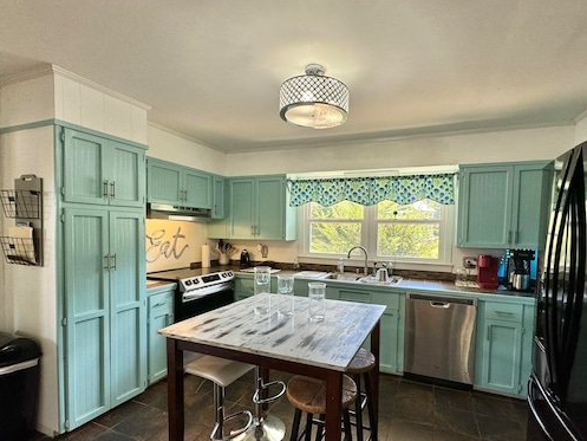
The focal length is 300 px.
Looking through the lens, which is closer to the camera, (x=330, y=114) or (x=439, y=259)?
(x=330, y=114)

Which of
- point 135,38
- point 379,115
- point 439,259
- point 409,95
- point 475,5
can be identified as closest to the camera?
point 475,5

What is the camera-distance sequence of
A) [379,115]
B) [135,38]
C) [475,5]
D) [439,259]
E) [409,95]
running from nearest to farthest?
[475,5], [135,38], [409,95], [379,115], [439,259]

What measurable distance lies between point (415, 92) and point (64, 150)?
2464mm

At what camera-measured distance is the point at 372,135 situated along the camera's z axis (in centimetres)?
331

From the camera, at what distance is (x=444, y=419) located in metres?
2.15

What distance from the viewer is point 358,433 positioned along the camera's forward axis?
4.99 feet

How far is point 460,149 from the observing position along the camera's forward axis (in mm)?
3043

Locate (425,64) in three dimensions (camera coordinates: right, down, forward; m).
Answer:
(0.81, -0.94, 1.84)

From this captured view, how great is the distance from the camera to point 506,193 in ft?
9.02

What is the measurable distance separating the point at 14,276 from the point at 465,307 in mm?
3551

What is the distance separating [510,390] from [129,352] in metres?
3.27

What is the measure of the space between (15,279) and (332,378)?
2422 millimetres

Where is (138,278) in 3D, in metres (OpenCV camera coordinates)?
(-1.29, 0.50, 2.65)

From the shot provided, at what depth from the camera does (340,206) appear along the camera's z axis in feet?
12.8

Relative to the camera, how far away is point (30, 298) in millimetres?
2234

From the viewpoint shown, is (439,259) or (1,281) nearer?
(1,281)

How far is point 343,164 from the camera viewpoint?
11.8 ft

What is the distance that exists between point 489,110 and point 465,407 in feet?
8.22

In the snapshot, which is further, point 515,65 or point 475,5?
point 515,65

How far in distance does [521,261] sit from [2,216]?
429 cm

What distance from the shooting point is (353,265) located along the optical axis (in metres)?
3.71

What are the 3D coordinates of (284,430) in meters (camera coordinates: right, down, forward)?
(-0.06, 1.51, 2.06)
